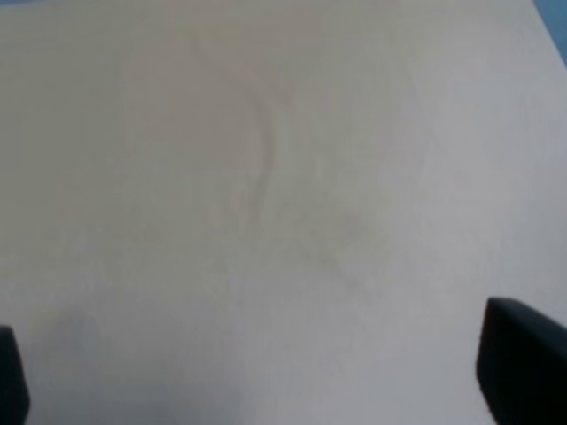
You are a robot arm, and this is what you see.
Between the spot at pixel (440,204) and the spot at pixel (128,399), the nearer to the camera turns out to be the spot at pixel (128,399).
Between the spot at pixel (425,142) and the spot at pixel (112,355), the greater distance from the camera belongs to the spot at pixel (425,142).
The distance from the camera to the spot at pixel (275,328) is 39 cm.
